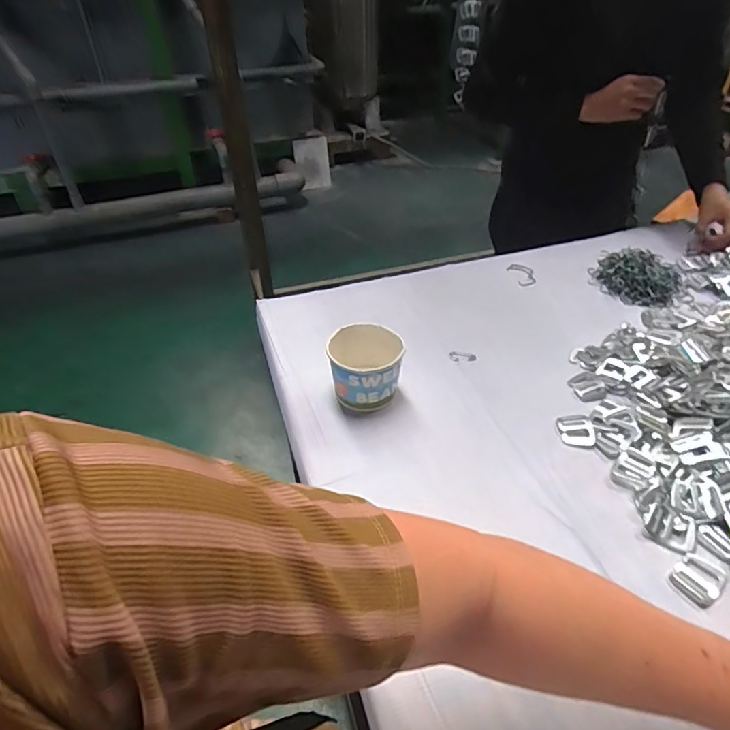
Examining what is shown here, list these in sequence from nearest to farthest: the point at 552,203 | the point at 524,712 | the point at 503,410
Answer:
1. the point at 524,712
2. the point at 503,410
3. the point at 552,203

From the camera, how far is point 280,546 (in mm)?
187

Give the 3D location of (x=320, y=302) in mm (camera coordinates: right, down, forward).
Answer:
(-73, -103, 808)

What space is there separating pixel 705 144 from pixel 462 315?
881mm

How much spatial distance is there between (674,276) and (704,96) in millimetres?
556

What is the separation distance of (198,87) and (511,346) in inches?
89.75

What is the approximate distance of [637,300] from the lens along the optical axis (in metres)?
0.779

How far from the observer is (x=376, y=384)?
58.3cm

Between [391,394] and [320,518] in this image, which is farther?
[391,394]

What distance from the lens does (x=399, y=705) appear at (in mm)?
369

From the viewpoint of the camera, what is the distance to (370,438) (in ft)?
1.911

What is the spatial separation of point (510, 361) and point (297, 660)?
0.562 meters

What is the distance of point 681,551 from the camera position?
0.463 meters

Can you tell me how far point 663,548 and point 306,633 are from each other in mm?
418

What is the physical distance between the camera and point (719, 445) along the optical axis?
0.519 metres

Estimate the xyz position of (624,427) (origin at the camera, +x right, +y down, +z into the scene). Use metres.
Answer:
(0.299, 0.072, 0.570)

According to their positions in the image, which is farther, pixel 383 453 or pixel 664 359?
pixel 664 359

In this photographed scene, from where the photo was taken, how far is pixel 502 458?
56.2cm

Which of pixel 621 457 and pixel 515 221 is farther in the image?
pixel 515 221

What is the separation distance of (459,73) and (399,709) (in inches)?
62.91

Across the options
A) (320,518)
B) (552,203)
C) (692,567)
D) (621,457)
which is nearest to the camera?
(320,518)

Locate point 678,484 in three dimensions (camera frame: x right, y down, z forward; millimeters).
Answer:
(320, 122, 504)

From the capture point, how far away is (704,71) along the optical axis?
1.039 metres
